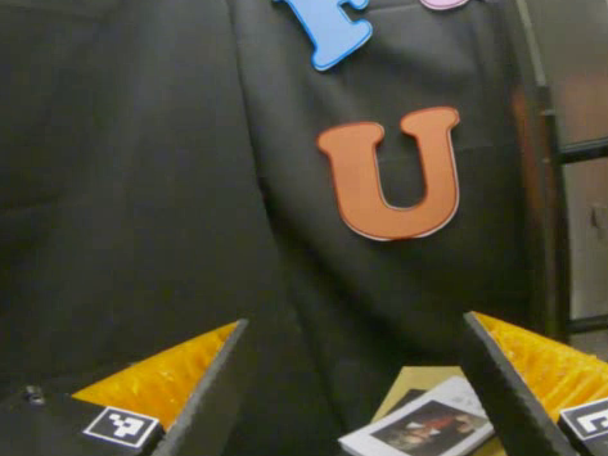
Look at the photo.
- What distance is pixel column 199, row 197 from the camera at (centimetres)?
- 88.5cm
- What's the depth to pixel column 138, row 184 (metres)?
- 0.753m
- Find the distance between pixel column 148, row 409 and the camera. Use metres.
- 0.100m
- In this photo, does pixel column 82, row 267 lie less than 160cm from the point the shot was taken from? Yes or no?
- yes
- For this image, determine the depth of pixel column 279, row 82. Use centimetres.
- 97.9cm
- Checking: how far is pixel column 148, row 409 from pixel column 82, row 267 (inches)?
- 25.7in
